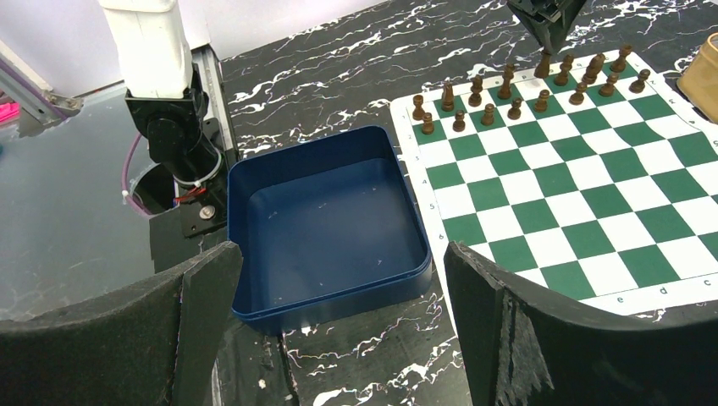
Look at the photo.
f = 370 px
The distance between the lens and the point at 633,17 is 20.8 inches.
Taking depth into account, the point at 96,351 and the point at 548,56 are 20.2 inches apart.
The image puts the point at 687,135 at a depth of 15.7 inches.
